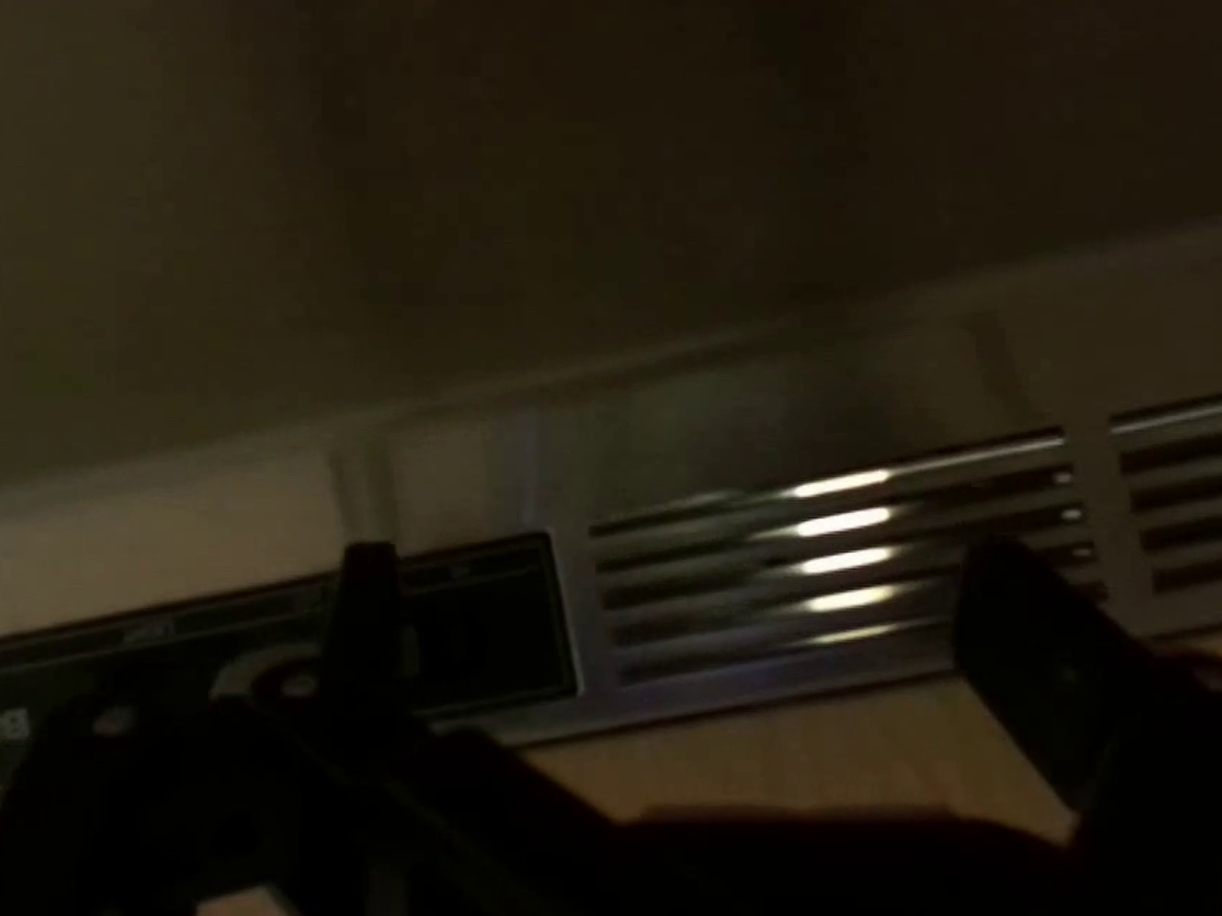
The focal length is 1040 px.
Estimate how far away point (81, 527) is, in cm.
19.9
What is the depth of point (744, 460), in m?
0.18
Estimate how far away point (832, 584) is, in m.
0.18
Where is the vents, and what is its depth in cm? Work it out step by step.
Pixel: (839, 563)
Edge pixels: (605, 614), (1085, 523)
Size in the image = sqrt((1085 - 605)**2 + (614 - 523)**2) = 489 px
Physical size ~ 8.1 cm
Depth = focal length * physical size / size in the image = 1040 * 8.1 / 489 = 17.2 cm
